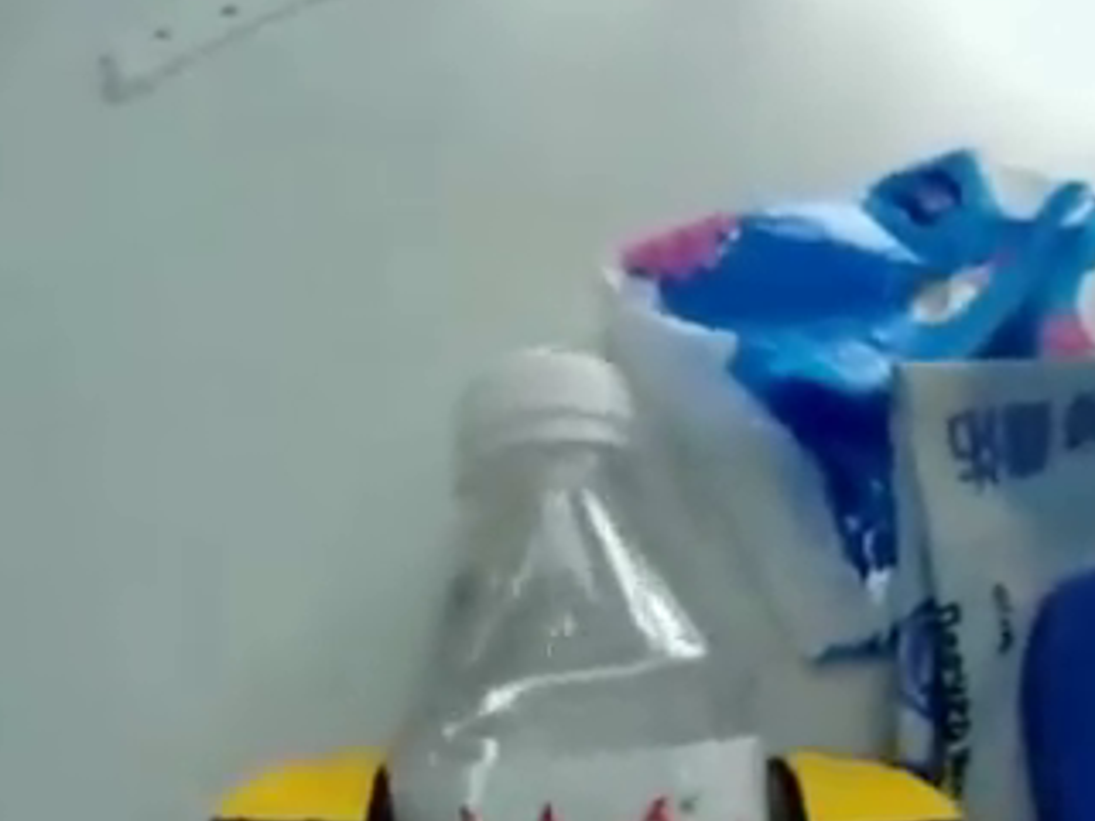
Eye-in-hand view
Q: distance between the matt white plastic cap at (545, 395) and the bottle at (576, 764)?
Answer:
0.059 m
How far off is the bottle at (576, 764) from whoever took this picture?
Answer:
0.084 m
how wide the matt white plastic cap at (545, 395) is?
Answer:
0.016 m
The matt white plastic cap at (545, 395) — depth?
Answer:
0.117 m
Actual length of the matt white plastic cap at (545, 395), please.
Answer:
0.028 m
